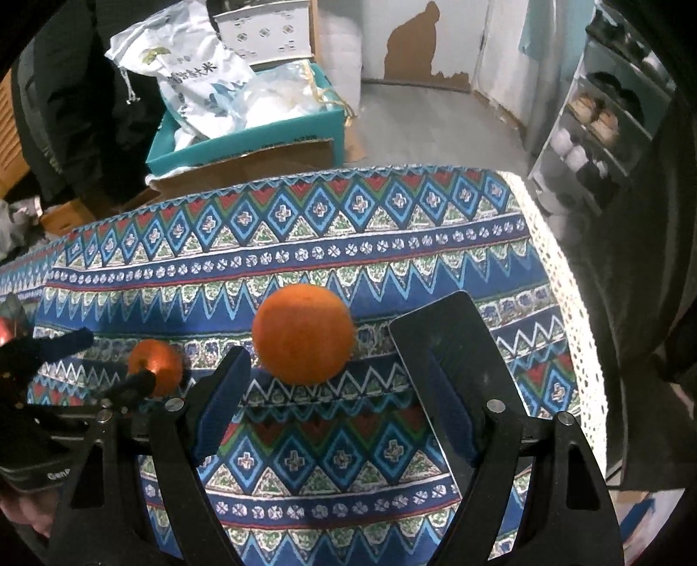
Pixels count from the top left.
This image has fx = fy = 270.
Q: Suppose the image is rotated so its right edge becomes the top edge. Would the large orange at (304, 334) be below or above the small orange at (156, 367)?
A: above
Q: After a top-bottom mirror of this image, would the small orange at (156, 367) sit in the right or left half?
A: left
